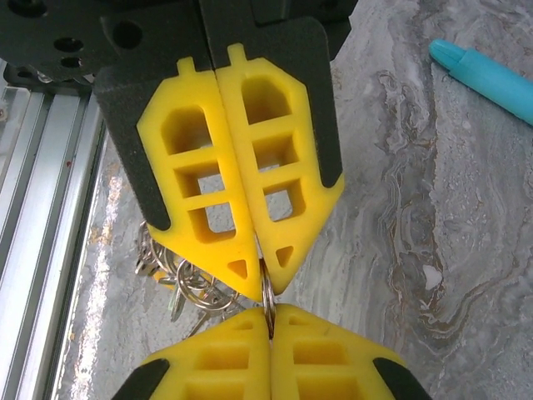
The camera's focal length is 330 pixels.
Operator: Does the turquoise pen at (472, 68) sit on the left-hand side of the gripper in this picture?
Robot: no
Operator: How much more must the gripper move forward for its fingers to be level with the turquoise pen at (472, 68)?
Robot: 12.0in
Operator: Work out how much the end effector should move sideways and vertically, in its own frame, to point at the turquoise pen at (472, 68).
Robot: right: 8.7in, then up: 2.1in
